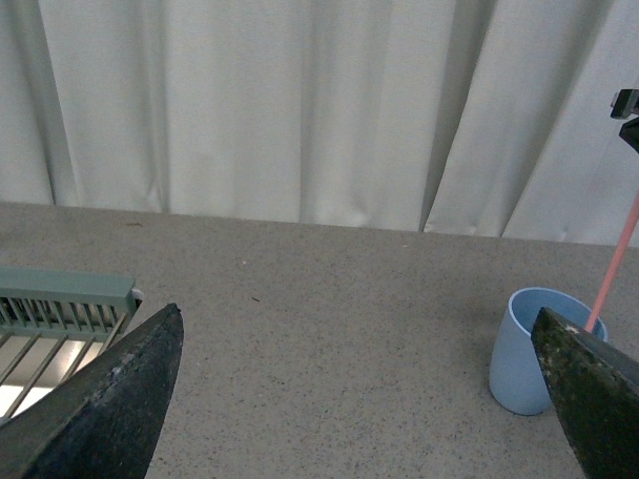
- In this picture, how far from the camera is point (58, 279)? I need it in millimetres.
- ~478 millimetres
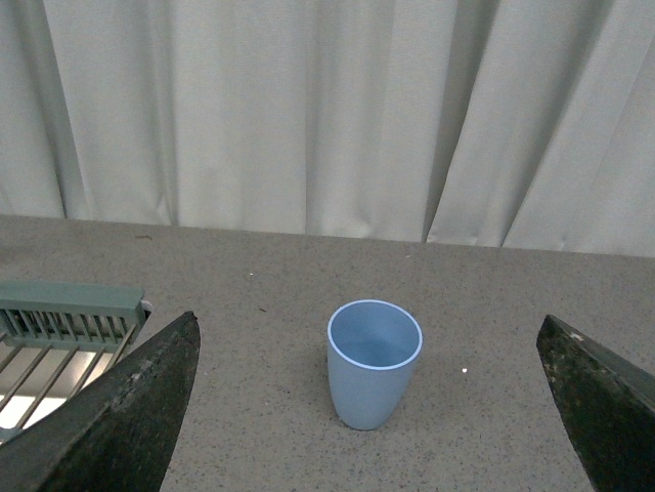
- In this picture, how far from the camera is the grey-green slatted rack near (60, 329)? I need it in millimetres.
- ~492 millimetres
